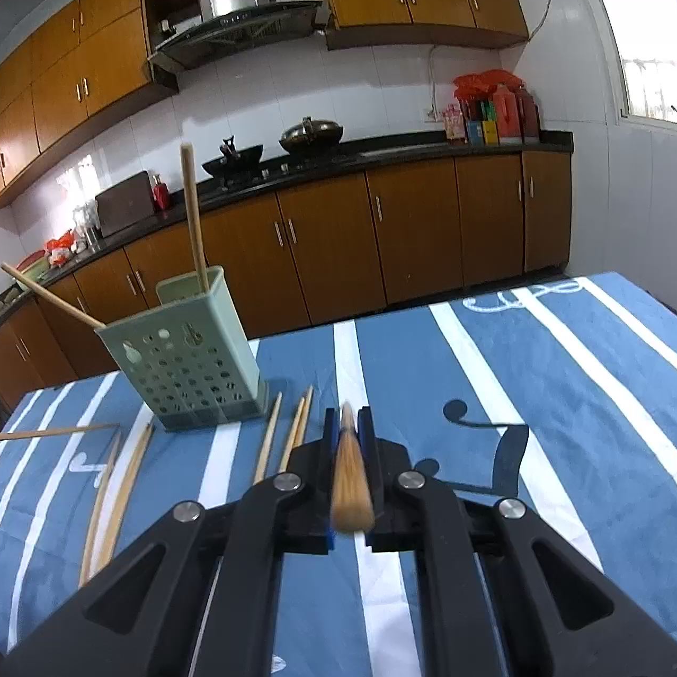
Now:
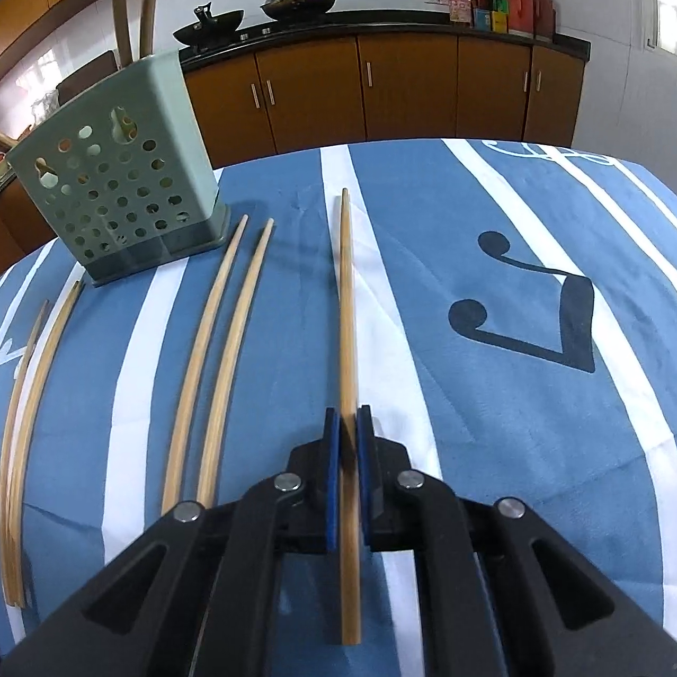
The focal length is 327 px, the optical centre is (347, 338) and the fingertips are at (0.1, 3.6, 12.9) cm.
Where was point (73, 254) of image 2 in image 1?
[148, 405]
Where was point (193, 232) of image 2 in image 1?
[243, 406]
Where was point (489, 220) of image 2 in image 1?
[455, 389]
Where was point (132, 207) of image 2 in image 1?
[199, 387]
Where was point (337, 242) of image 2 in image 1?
[343, 421]
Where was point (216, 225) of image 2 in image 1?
[260, 401]
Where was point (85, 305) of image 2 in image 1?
[159, 445]
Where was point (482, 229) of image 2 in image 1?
[448, 399]
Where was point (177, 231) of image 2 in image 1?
[232, 405]
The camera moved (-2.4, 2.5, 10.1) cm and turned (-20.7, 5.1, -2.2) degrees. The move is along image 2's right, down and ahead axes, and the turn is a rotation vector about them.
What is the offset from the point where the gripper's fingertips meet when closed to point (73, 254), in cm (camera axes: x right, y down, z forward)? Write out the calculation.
In image 1: (148, 405)
Lens distortion: too large to triangulate
Depth by eye ≈ 17.8 cm
Right of the camera ≈ -21.1 cm
Down from the camera ≈ -6.5 cm
Offset = (right, down, depth) − fingertips = (-21.1, -6.5, 17.8) − (0.1, 3.6, 12.9) = (-21.2, -10.1, 4.9) cm
Between the fingers? no
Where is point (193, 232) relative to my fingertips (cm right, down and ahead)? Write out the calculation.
In image 1: (243, 406)
Lens distortion: too large to triangulate
Depth by eye ≈ 19.6 cm
Right of the camera ≈ -10.5 cm
Down from the camera ≈ -7.2 cm
Offset = (right, down, depth) − fingertips = (-10.5, -7.2, 19.6) − (0.1, 3.6, 12.9) = (-10.6, -10.8, 6.7) cm
Between the fingers? no
